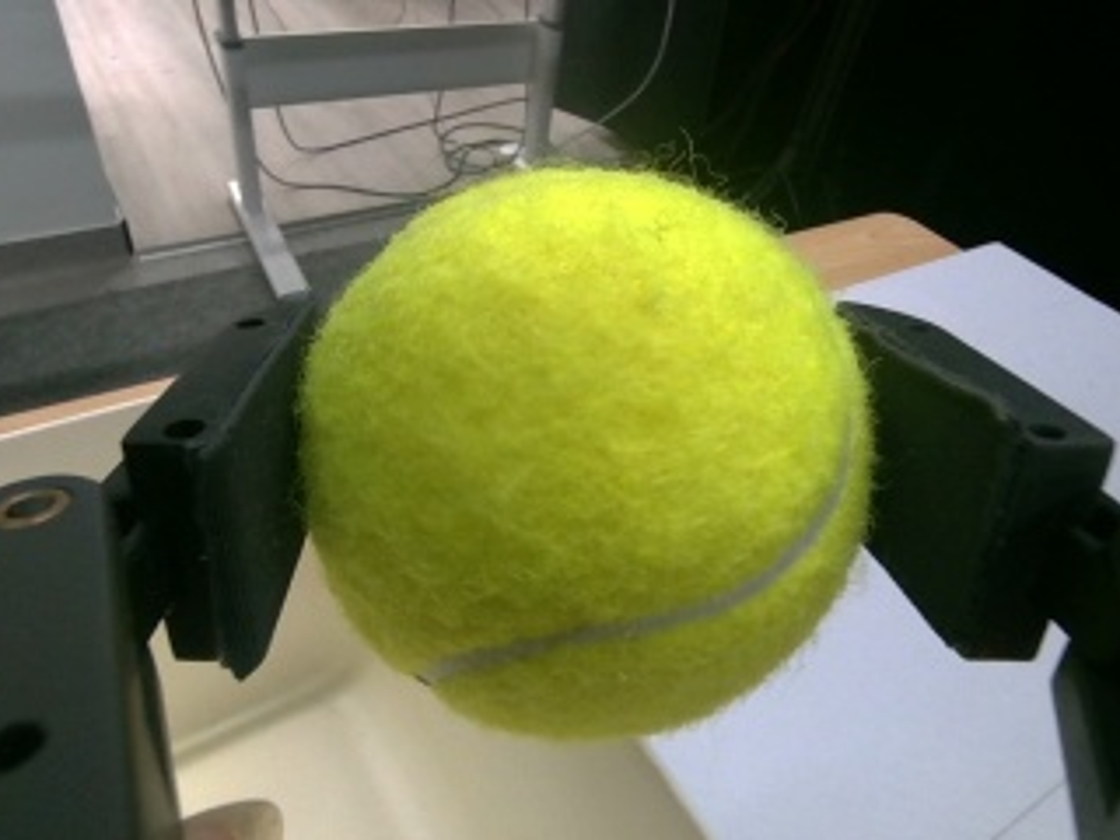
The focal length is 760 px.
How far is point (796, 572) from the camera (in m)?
0.083
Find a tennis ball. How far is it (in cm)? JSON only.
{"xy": [582, 449], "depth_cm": 7.8}
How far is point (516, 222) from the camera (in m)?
0.085
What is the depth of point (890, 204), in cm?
150.0
